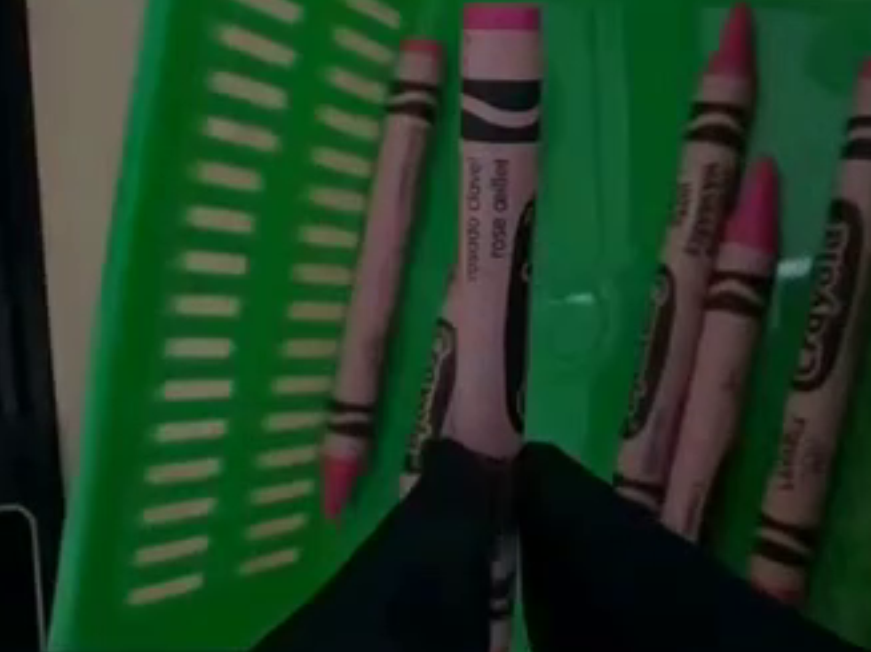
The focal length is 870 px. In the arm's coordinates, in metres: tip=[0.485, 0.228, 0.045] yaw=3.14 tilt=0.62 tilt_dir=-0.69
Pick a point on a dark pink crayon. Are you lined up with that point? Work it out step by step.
Dark pink crayon: at (491, 238)
Where the gripper would land if lowered vertically: (609, 438)
Error right in the image ≈ 0.004 m
Error up in the image ≈ 0.027 m
Image right, in the arm's axes = (cos(yaw), sin(yaw)) = (cos(3.14), sin(3.14)) = (-1.000, 0.002)
Image up, in the arm's axes = (-sin(yaw), cos(yaw)) = (-0.002, -1.000)
Move = error right × image right + error up × image up = 0.004 × (-1.000, 0.002) + 0.027 × (-0.002, -1.000) = (-0.004, -0.027) m
New position = tip + move = (0.485, 0.228) + (-0.004, -0.027) = (0.481, 0.201) m
Length of the move = √((-0.004)² + (-0.027)²) = 0.027 m
Lined up (within 0.02 m)? 0.027 ≥ 0.02, so no
